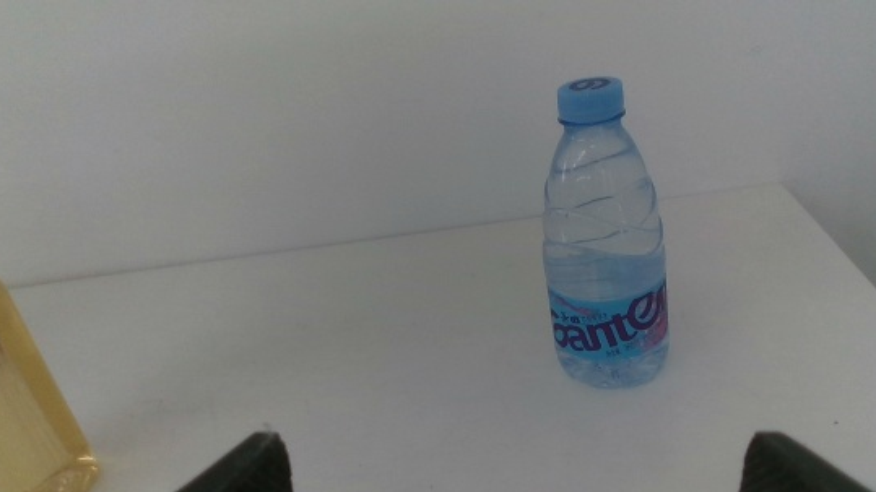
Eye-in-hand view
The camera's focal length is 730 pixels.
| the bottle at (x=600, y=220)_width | 2.4in |
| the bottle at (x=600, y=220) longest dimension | 6.5in |
